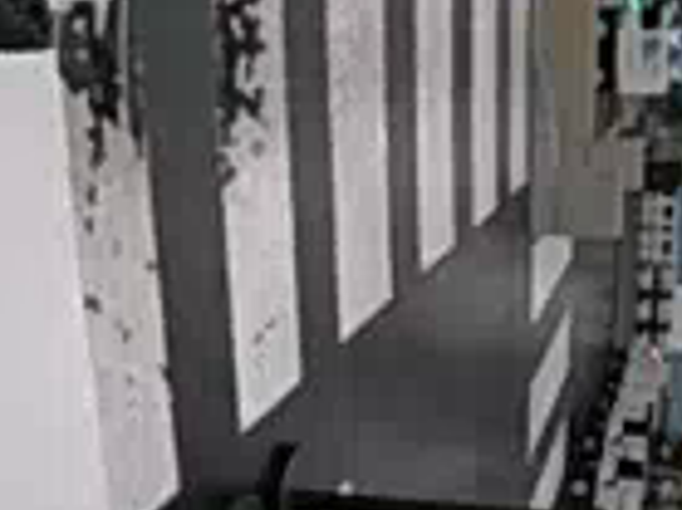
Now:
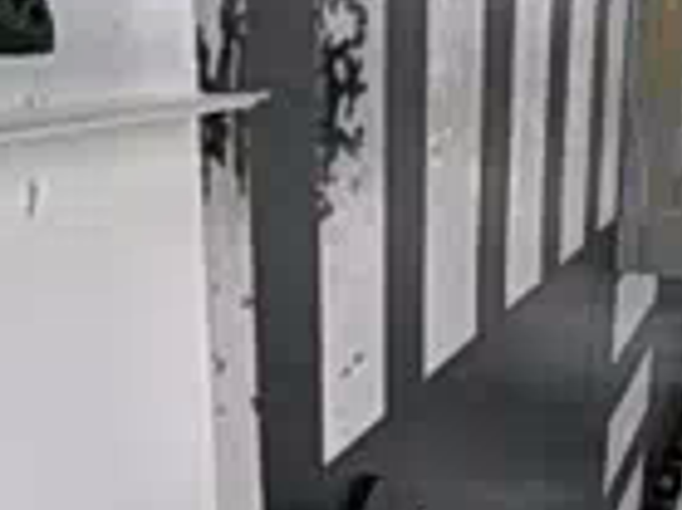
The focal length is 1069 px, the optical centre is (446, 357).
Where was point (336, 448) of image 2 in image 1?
[252, 416]
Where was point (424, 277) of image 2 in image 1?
[335, 240]
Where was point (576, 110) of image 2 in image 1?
[482, 71]
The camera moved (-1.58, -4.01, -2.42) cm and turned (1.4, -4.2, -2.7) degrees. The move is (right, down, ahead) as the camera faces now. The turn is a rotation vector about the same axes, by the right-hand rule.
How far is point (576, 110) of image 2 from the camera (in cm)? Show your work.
Same point in image 1: (482, 71)
Lens distortion: small
Without the rotation = (482, 71) rotated by (-1.4, 4.2, 2.7) degrees = (573, 101)
Shift in y = 101 - 110 = -9 px, too small to triangulate
Depth: about 502.4 cm
